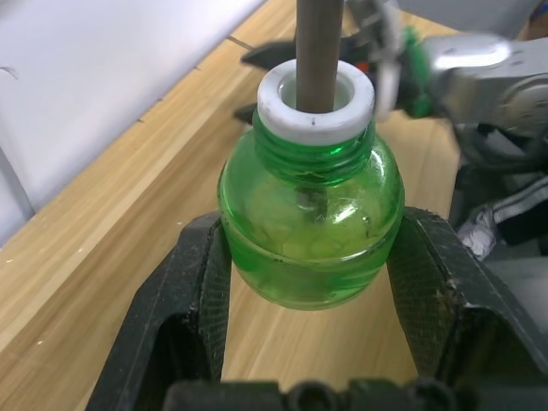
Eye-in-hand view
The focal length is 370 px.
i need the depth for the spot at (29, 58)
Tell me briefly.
The distance from the camera to the spot at (29, 58) is 0.221 meters.
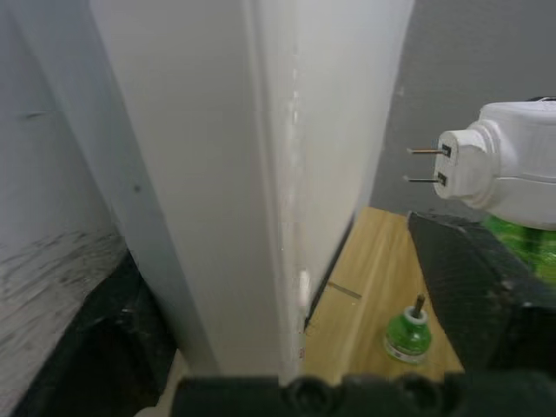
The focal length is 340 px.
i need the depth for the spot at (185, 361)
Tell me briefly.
The distance from the camera to the spot at (185, 361) is 0.080 meters.
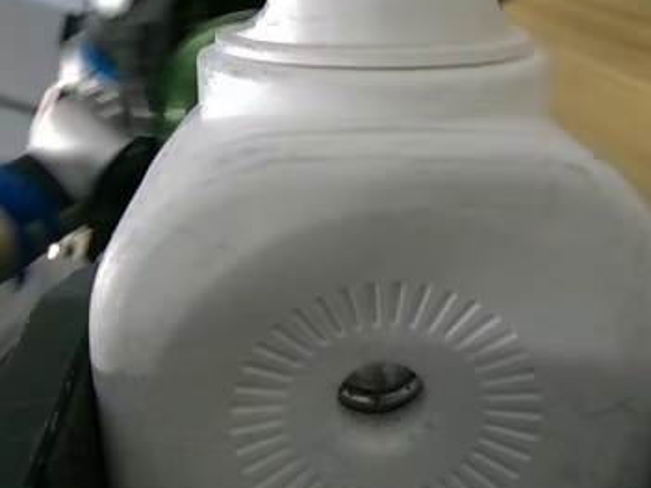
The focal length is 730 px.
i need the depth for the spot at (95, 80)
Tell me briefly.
The distance from the camera to the spot at (95, 80) is 0.335 meters.
